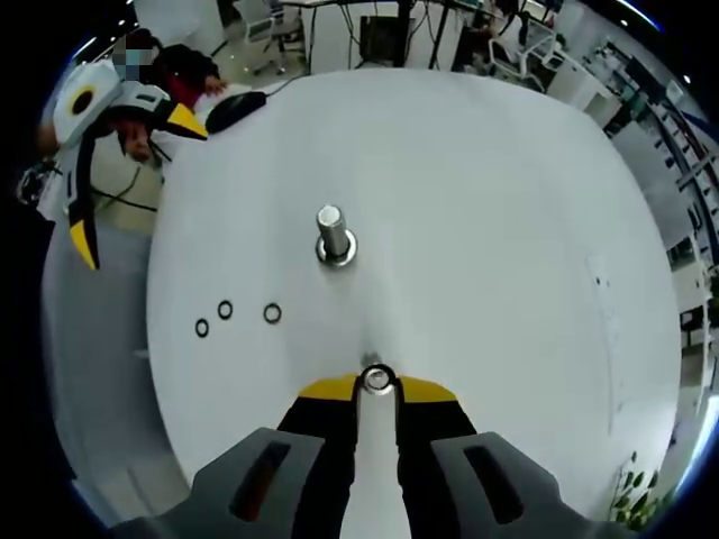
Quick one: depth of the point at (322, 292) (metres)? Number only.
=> 0.208
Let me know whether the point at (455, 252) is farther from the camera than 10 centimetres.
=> yes
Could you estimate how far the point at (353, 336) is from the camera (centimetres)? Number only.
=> 19.7
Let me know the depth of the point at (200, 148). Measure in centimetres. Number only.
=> 26.7
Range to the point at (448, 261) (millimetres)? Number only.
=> 220
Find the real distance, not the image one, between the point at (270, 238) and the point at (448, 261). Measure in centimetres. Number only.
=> 17.6
